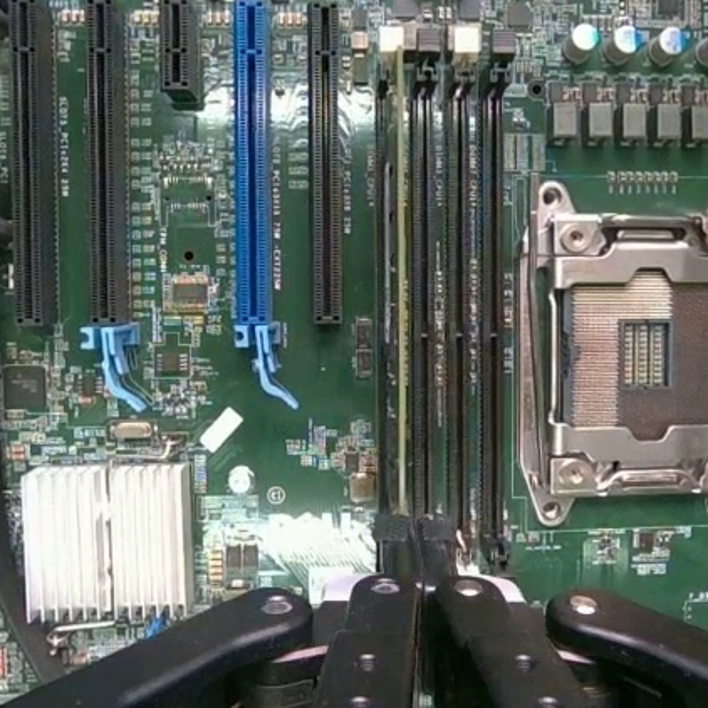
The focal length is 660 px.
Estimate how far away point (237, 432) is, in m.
0.194
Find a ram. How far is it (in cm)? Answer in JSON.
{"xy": [403, 287], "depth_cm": 19.4}
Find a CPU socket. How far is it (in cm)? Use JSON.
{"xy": [646, 353], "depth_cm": 20.0}
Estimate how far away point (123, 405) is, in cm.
19.2
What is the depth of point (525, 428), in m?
0.198
